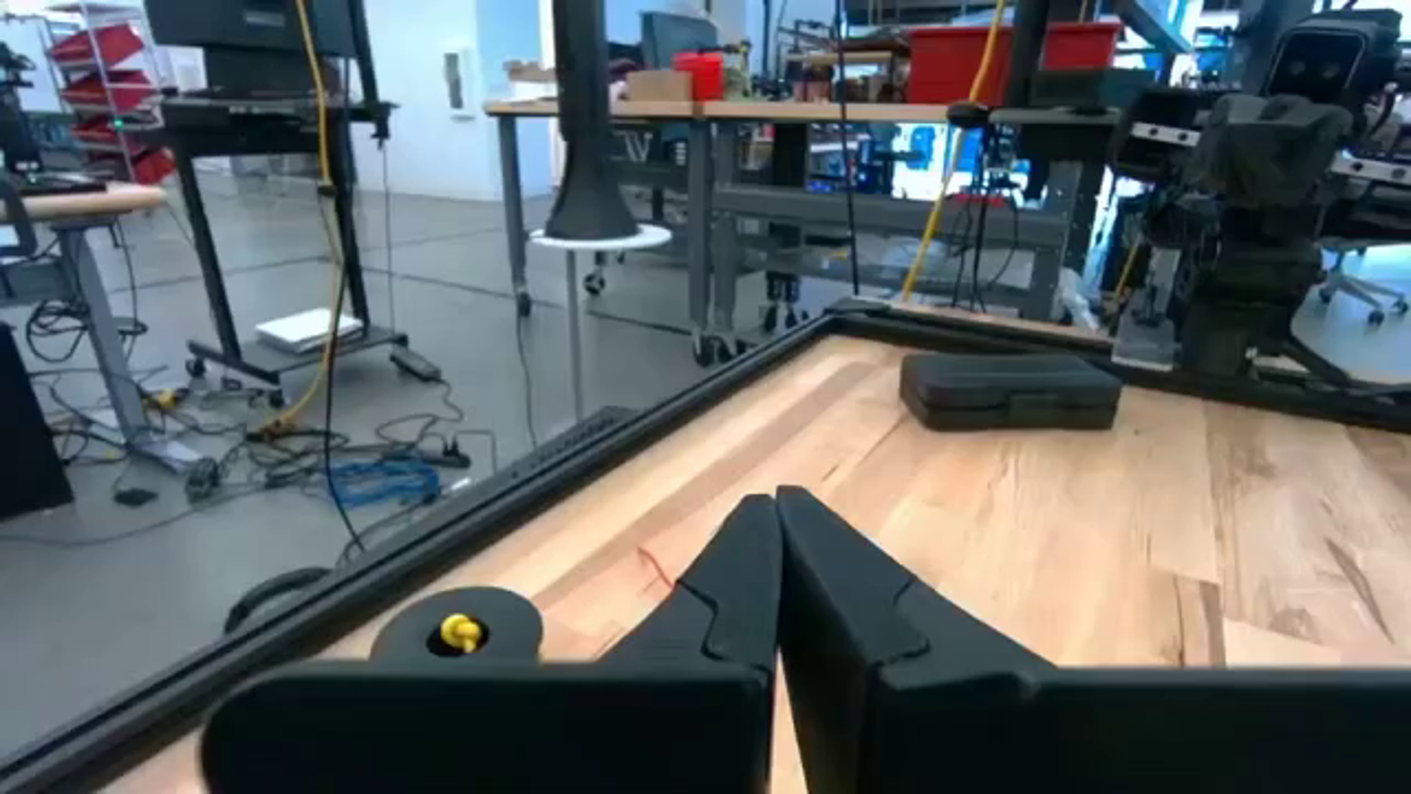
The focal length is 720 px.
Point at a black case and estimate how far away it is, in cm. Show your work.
Position in the image: (966, 393)
Opposite edges: (900, 391), (1118, 391)
Span in pixels = 1118 - 900 = 218 px
Actual span ≈ 16.7 cm
Distance from the camera = focal length · actual span / span in pixels = 720 · 16.7 / 218 = 55.2 cm
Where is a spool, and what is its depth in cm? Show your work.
Position in the image: (408, 640)
Opposite edges: (386, 625), (541, 625)
Span in pixels = 541 - 386 = 155 px
Actual span ≈ 6.3 cm
Distance from the camera = focal length · actual span / span in pixels = 720 · 6.3 / 155 = 29.3 cm
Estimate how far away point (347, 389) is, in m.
2.590
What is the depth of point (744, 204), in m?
2.646
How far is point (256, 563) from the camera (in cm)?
162.2
